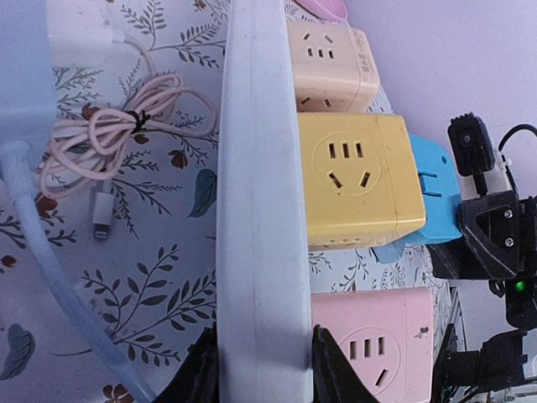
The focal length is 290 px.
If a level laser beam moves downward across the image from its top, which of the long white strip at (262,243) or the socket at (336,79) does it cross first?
The socket
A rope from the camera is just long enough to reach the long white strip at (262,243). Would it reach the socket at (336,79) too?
No
